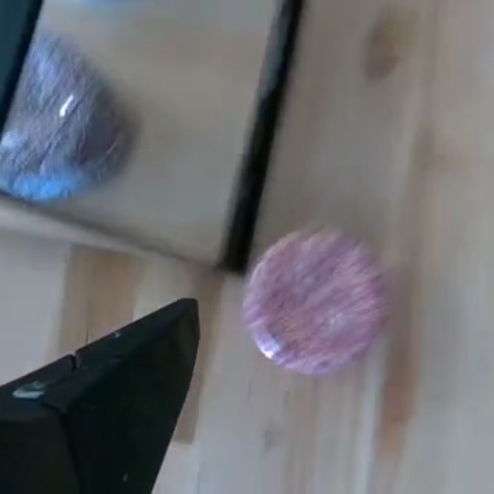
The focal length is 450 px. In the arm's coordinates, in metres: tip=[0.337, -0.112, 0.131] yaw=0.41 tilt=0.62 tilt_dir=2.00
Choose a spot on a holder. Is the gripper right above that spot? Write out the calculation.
Holder: pixel (316, 298)
Spot straight below the gripper: (339, 349)
Gap right in the picture ≈ -0.009 m
Gap up in the picture ≈ 0.021 m
Picture right, in the arm's axes = (cos(yaw), sin(yaw)) = (cos(0.41), sin(0.41)) = (0.917, 0.399)
Picture up, in the arm's axes = (-sin(yaw), cos(yaw)) = (-0.399, 0.917)
Move = gap right × picture right + gap up × picture up = -0.009 × (0.917, 0.399) + 0.021 × (-0.399, 0.917) = (-0.017, 0.016) m
Goal = tip + move = (0.337, -0.112) + (-0.017, 0.016) = (0.320, -0.096) m
Distance to move = √((-0.017)² + 0.016²) = 0.023 m
Lined up (within 0.02 m)? 0.023 ≥ 0.02, so no
